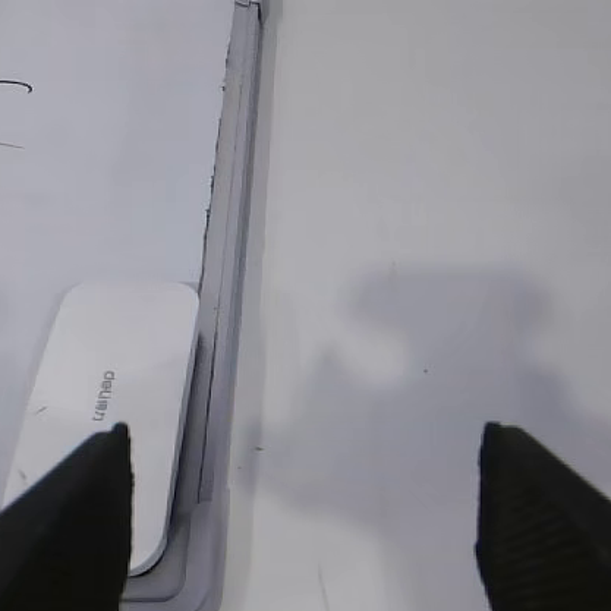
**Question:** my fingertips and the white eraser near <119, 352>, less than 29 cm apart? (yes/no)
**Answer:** Yes.

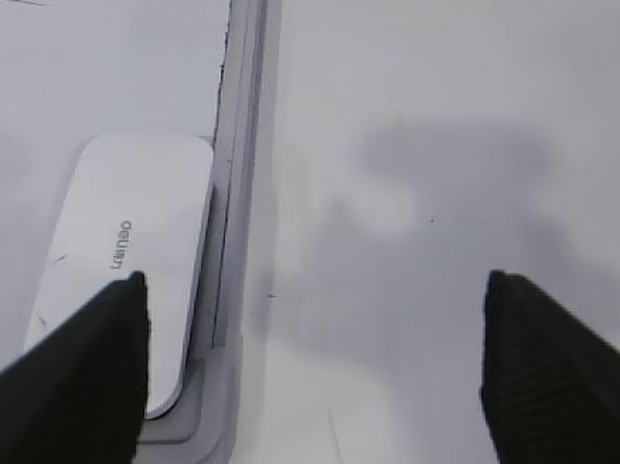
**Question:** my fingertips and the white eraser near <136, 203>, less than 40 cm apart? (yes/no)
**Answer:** Yes.

